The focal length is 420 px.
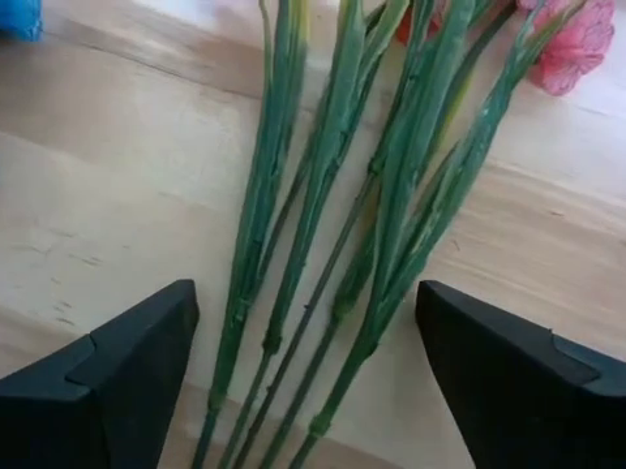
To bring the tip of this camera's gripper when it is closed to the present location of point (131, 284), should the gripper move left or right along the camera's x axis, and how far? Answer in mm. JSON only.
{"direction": "left", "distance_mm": 50}

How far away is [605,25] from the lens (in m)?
0.131

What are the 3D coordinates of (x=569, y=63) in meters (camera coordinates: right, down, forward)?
(0.079, -0.053, 0.137)

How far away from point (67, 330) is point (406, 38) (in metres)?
0.133

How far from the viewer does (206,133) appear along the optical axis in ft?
0.412

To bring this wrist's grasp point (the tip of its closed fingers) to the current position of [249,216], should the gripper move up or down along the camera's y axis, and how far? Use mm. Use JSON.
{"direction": "up", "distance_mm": 22}

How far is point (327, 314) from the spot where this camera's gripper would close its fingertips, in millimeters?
7

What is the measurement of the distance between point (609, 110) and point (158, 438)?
16.3 centimetres

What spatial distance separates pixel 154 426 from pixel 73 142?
8.7 cm

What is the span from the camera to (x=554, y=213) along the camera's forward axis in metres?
0.132

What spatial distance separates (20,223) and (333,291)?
0.089 metres

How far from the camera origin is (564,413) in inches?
2.55

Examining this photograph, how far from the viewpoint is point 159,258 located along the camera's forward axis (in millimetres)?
113

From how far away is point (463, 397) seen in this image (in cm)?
9.0

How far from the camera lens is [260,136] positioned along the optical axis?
0.125 metres

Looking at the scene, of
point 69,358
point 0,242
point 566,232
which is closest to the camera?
point 69,358

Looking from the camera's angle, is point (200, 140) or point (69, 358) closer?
point (69, 358)

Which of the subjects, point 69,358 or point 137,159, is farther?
point 137,159

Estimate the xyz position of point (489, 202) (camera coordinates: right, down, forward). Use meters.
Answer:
(0.052, -0.010, 0.130)

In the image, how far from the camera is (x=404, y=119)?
12.8 cm

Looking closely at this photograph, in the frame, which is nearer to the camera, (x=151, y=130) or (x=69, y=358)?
(x=69, y=358)

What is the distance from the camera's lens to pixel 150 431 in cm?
7.6

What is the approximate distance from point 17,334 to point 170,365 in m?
0.050

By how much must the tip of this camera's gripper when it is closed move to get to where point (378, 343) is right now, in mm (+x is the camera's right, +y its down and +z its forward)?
(16, 11, 3)

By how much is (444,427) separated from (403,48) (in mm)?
113

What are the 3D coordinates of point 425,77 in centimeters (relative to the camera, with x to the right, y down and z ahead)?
(3.3, -4.7, 12.9)

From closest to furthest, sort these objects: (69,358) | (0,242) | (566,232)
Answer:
1. (69,358)
2. (0,242)
3. (566,232)
